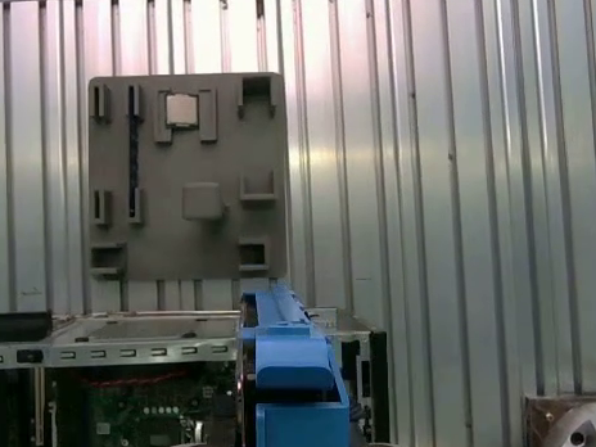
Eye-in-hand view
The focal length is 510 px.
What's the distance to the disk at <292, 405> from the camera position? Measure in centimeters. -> 11.7 cm.
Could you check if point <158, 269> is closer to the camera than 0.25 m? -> No.
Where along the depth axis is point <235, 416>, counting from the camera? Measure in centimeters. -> 13.4 cm.
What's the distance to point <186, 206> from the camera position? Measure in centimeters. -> 39.4 cm.
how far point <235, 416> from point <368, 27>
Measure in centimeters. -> 51.8 cm.
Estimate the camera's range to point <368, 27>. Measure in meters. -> 0.568 m.
